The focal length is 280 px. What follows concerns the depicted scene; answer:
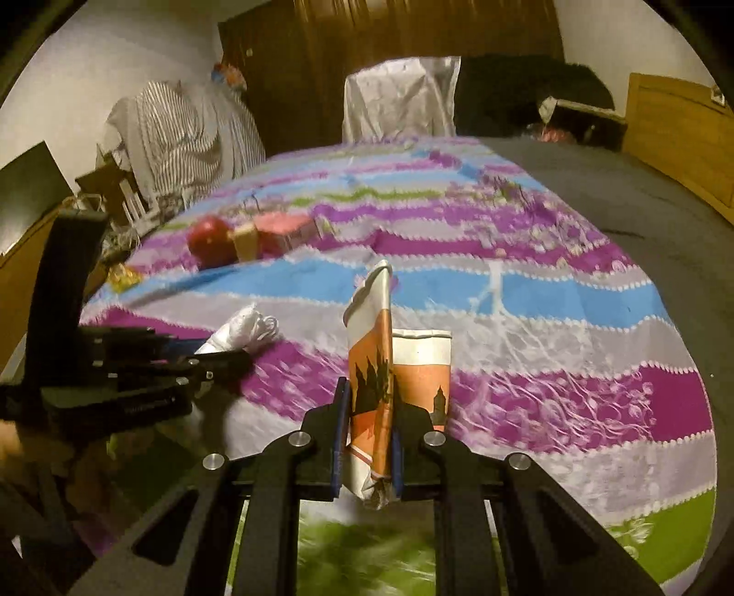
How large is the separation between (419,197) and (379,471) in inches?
17.87

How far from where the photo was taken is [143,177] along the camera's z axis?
42.75 inches

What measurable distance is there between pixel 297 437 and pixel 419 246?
0.283m

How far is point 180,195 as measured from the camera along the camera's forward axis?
116.3 centimetres

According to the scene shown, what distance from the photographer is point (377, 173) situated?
594mm

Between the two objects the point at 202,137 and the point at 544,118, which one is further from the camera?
the point at 202,137

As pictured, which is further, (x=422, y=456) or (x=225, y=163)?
(x=225, y=163)

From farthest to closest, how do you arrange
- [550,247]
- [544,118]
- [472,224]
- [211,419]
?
[544,118]
[472,224]
[550,247]
[211,419]

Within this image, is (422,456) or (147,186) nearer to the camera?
(422,456)

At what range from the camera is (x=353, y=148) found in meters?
0.921

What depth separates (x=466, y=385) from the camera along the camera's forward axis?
0.176m

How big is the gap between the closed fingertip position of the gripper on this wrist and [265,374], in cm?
10.1

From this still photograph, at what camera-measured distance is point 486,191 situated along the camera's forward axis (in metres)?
0.444

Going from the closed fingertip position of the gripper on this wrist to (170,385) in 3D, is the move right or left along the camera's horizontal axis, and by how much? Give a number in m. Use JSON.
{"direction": "left", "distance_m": 0.106}

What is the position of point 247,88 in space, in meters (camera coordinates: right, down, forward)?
(-1.135, -2.144, 1.856)

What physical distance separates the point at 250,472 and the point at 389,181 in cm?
57.2

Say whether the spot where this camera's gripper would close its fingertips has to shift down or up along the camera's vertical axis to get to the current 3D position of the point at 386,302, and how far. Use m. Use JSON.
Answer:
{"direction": "up", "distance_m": 0.041}

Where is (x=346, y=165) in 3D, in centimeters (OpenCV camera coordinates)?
(-5.7, -41.9, 71.6)

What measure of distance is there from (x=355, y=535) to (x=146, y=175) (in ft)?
5.978

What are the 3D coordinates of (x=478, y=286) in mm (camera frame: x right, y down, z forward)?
(105, -26, 251)

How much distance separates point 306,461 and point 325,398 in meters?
0.112

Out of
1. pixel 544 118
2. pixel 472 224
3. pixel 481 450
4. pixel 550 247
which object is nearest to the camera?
pixel 481 450

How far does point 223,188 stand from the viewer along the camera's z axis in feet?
2.721

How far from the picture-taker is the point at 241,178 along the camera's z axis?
89.5 cm

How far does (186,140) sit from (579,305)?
1.873 meters

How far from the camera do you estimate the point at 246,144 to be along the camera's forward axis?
1755mm

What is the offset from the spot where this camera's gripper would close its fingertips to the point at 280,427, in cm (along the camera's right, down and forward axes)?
(-5.6, 3.4, 3.3)
